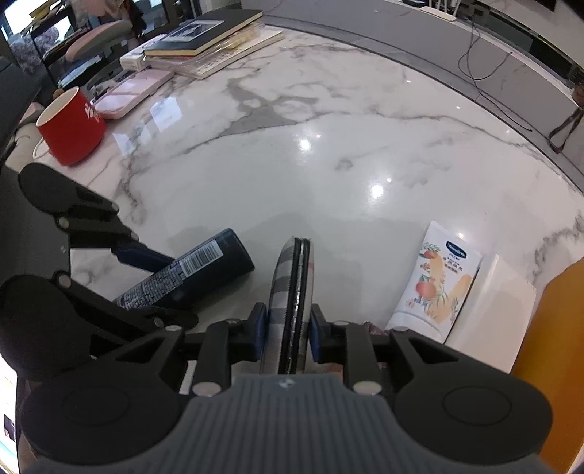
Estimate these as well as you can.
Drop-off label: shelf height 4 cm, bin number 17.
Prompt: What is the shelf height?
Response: The shelf height is 4 cm.

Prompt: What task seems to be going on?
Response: The robot seems to be picking up an item from a cluttered marble table.

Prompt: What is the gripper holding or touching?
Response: The gripper's black fingers seem to be closing around a dark, rounded object with a lighter stripe.

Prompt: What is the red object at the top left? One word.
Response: Cup

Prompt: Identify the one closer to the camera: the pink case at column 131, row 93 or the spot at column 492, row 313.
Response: spot at column 492, row 313

